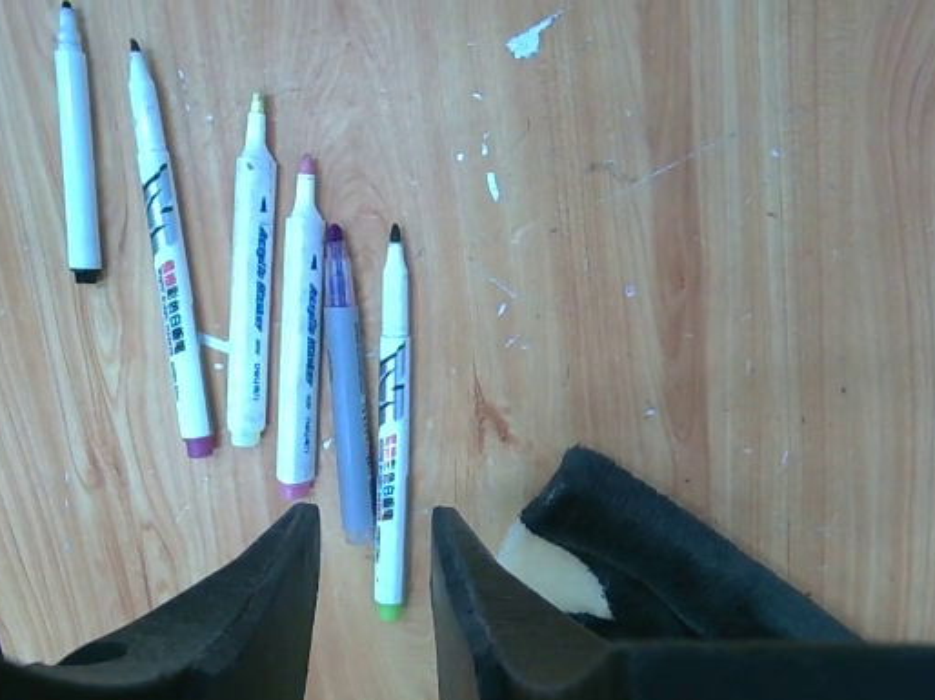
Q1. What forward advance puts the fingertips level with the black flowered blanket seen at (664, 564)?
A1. 0.030 m

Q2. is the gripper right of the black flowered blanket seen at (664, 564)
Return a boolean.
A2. False

